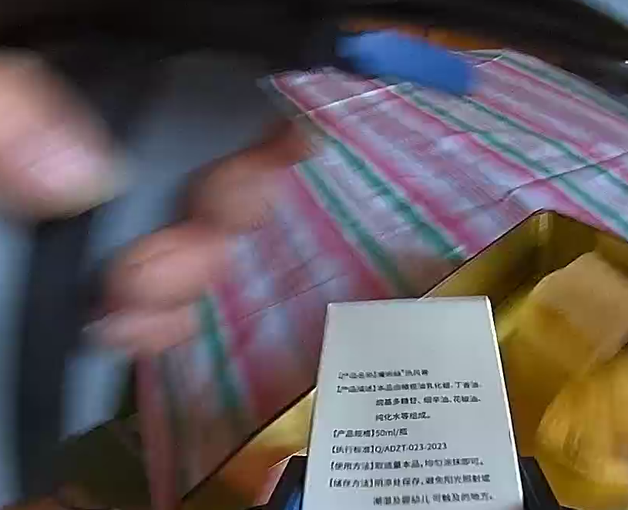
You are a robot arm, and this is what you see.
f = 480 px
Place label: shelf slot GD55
<question>how far is the spot at pixel (75, 306) from the white box @ (411, 466) in real life
Measure in cm. Number only.</question>
<answer>7.9</answer>
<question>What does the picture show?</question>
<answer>A white box with Chinese text is in front of a shiny gold container on a striped cloth, with a blurred hand at the left.</answer>
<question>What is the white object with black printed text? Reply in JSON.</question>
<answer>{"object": "box"}</answer>
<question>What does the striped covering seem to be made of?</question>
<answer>Fabric</answer>
<question>The white box @ (411, 466) — depth, in cm? Number only.</question>
<answer>9.5</answer>
<question>I need to know: is the spot at pixel (211, 213) over 4 cm from the camera? (Y/N)</question>
<answer>Y.</answer>
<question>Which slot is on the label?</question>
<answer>The label gives slot GD55.</answer>
